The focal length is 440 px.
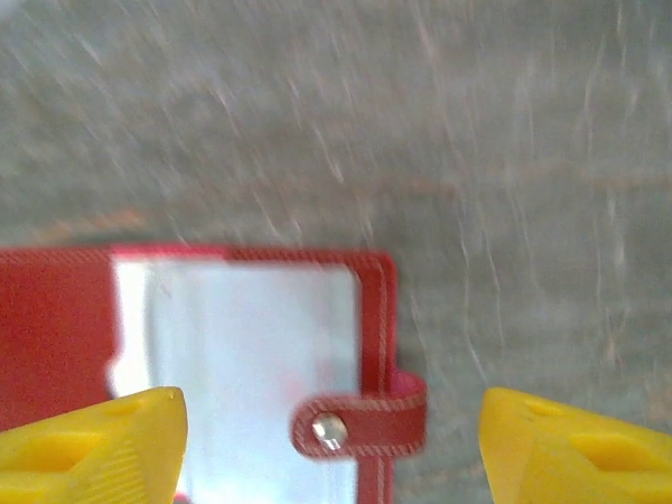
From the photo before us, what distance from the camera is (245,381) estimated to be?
15.2 cm

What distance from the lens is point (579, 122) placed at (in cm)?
12.7

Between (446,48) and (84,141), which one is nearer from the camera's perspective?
(446,48)

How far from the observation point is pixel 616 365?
0.137m

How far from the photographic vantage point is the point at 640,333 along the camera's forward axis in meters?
0.134

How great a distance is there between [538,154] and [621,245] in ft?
0.122

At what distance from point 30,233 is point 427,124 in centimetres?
15.8

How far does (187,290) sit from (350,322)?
0.057 m

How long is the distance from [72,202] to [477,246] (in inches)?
5.89

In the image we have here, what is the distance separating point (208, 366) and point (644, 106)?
6.26 inches

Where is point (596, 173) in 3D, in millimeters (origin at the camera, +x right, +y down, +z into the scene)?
(77, -23, 129)

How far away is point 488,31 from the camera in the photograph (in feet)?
0.419

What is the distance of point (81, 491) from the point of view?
5.7 cm

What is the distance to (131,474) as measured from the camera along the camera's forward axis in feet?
0.231

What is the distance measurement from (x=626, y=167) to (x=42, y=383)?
0.210 m

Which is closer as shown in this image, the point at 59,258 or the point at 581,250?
the point at 581,250

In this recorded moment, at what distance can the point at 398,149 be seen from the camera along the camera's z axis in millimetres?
139

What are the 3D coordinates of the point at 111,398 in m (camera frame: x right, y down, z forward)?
(-0.084, 0.055, 0.162)

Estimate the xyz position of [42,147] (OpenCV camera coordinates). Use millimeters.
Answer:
(-112, -40, 164)

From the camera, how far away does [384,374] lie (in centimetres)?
14.7
